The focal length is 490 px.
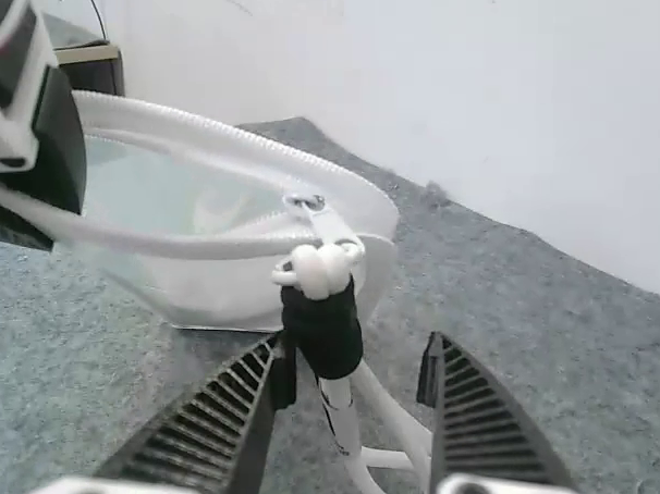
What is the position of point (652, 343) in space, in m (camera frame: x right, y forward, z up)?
(0.209, 0.316, -0.062)

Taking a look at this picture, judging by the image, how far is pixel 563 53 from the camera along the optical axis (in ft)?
1.190

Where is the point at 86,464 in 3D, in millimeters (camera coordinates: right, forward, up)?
(-117, 239, -104)

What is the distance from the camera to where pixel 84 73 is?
1.104m

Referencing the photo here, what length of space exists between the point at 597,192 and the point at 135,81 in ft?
3.048

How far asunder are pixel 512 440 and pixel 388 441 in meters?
0.178

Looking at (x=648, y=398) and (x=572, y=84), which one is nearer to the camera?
(x=648, y=398)

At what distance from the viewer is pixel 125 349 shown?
0.299m

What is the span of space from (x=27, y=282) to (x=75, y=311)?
0.171ft

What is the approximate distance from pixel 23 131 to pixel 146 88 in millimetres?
940

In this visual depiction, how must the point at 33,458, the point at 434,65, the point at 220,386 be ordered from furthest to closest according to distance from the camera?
the point at 434,65, the point at 33,458, the point at 220,386

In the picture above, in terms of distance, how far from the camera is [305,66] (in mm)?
587

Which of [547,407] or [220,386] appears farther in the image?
[547,407]

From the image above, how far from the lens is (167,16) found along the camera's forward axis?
32.40 inches

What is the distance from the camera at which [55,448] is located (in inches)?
9.61

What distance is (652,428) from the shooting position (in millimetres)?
263

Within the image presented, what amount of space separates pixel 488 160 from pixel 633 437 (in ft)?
0.823

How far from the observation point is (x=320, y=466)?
0.243 meters

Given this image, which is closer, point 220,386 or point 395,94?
point 220,386

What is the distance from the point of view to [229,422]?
95mm

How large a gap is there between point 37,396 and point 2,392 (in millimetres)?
20

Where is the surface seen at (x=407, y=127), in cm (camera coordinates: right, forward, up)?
(7.8, 49.3, 12.0)

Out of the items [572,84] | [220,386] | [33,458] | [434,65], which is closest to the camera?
[220,386]
